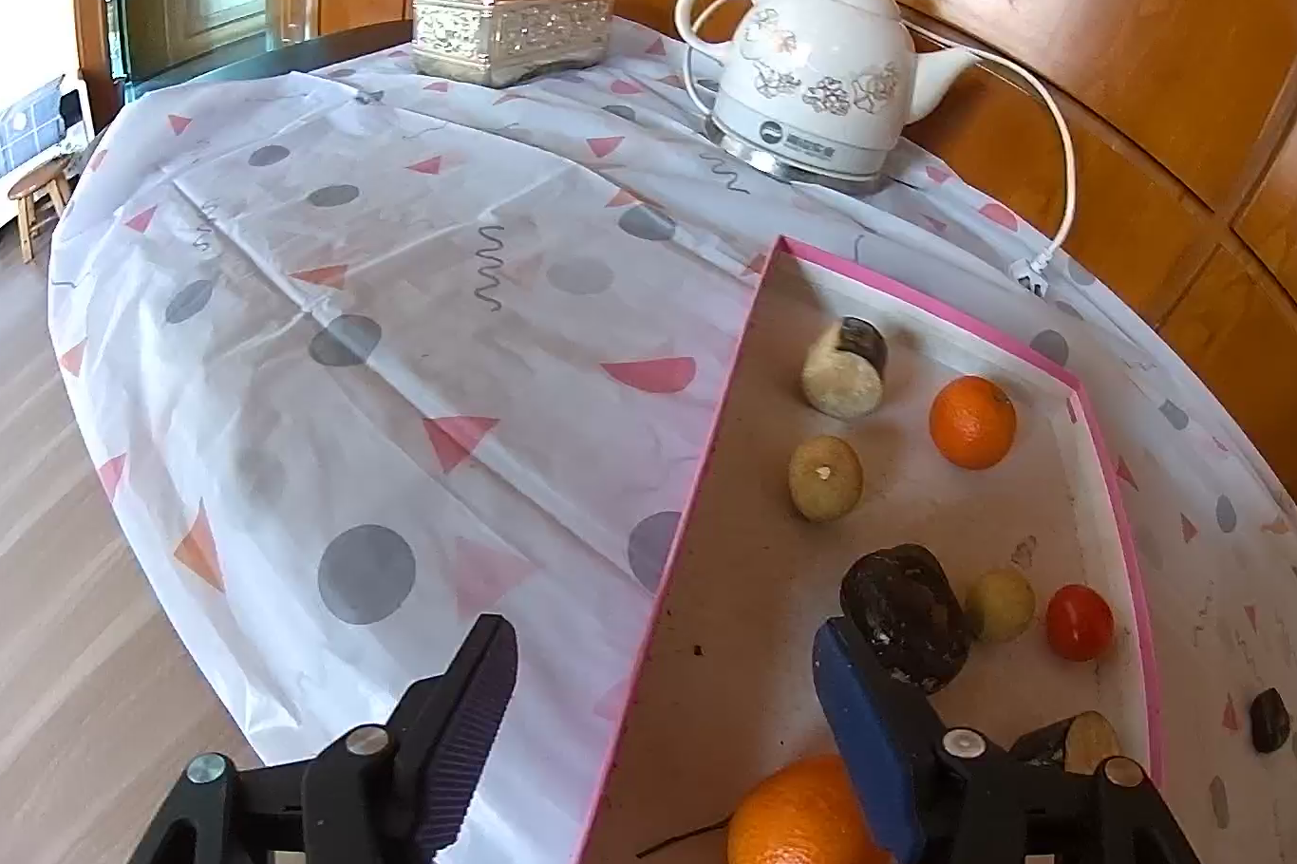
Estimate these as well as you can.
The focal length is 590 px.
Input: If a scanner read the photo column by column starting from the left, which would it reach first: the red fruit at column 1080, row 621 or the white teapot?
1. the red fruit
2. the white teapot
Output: 2
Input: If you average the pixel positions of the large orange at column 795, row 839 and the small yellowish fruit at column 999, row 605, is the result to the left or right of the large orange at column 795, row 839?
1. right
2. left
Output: 1
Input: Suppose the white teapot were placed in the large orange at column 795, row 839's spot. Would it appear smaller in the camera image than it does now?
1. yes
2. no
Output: 2
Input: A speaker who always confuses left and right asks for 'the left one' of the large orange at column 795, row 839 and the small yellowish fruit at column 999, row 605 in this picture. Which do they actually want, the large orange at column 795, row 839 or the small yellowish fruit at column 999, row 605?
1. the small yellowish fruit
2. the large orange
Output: 1
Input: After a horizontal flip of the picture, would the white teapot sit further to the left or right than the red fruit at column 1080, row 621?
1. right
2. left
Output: 1
